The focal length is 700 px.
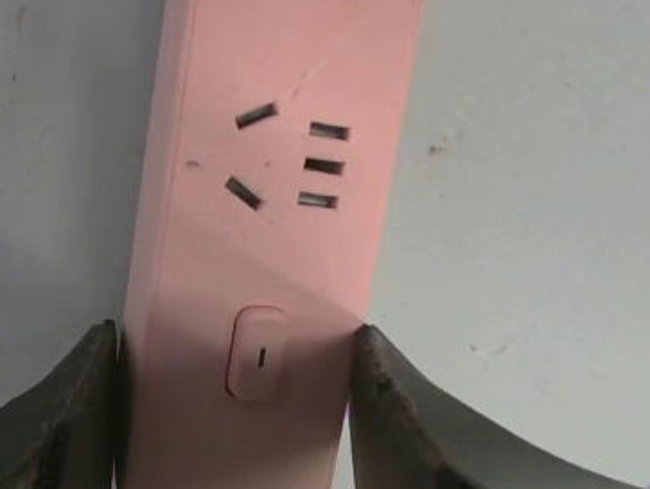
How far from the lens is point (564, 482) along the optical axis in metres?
0.072

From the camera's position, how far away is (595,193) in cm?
18.2

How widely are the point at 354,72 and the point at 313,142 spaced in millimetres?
15

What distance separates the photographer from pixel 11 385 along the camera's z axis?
0.476 feet

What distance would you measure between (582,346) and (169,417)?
0.113m

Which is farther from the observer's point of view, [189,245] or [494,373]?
[494,373]

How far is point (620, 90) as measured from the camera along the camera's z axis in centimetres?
17.9

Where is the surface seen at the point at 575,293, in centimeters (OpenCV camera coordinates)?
(6.3, 1.3, 18.5)

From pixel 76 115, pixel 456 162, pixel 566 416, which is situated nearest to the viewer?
pixel 76 115

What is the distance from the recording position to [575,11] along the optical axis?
0.171 meters

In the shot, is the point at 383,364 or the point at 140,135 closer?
the point at 383,364

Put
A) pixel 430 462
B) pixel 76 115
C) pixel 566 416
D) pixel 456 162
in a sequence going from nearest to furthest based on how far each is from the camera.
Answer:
pixel 430 462
pixel 76 115
pixel 456 162
pixel 566 416

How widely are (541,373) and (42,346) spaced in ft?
0.406

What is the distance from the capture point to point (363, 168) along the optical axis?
5.28 inches

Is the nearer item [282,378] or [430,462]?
[430,462]

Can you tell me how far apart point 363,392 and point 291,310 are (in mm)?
21

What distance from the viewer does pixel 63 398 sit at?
100 millimetres

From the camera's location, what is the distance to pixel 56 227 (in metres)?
0.143

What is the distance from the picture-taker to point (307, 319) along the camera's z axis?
0.135m

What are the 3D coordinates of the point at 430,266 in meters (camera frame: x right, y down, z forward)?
(0.025, 0.005, 0.171)

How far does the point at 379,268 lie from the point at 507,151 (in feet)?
0.135

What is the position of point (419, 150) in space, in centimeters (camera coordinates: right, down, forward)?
(2.1, -2.2, 16.5)

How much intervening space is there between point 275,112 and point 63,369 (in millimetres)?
58
